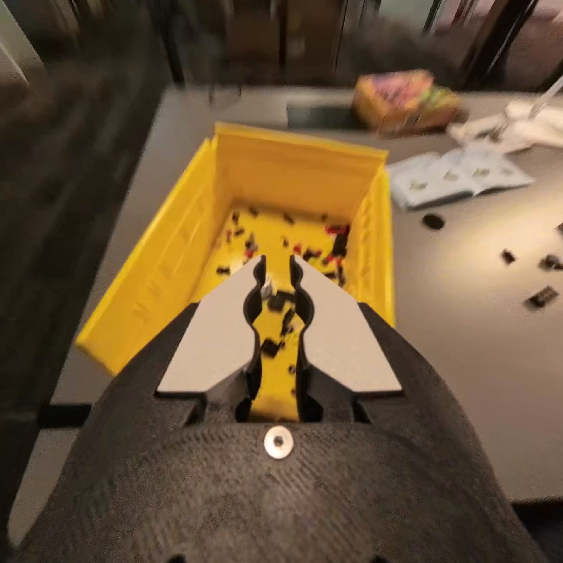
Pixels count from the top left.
Of the yellow bin near [158, 274] and the desk near [426, 304], the lower depth value goes to the yellow bin.
From the camera's viewpoint, the farther of pixel [225, 459] and the open instruction booklet near [456, 179] is the open instruction booklet near [456, 179].
The range from the camera to pixel [311, 3] is 196cm.
